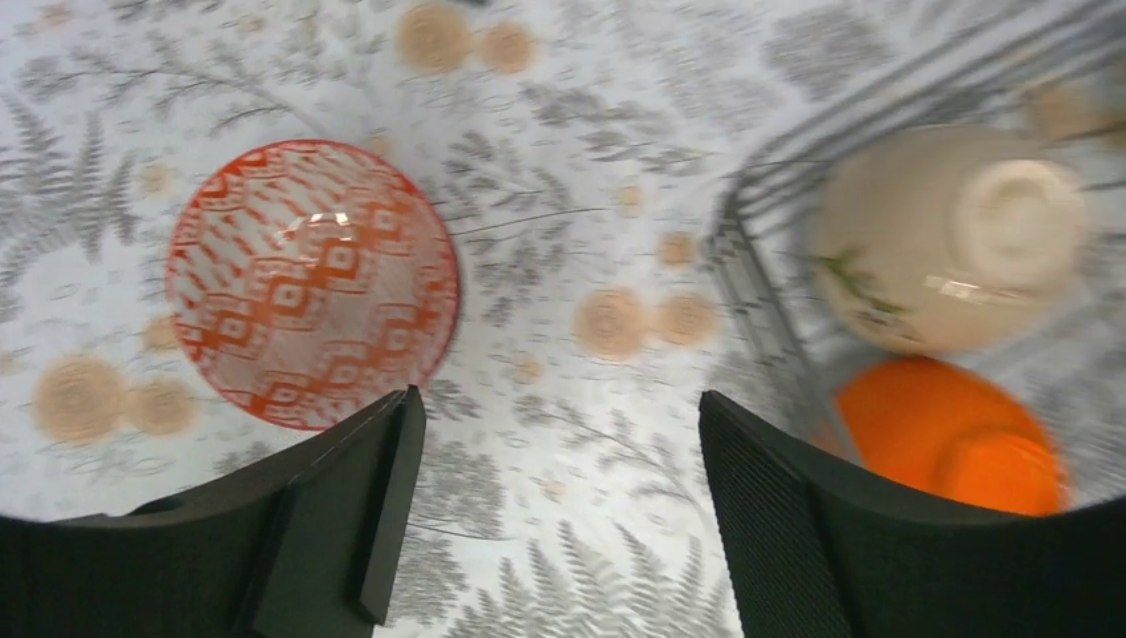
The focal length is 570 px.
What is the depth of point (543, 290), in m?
0.311
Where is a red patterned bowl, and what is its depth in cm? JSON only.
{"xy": [312, 282], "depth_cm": 27.6}
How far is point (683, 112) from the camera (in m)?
0.317
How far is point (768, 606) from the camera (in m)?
0.098
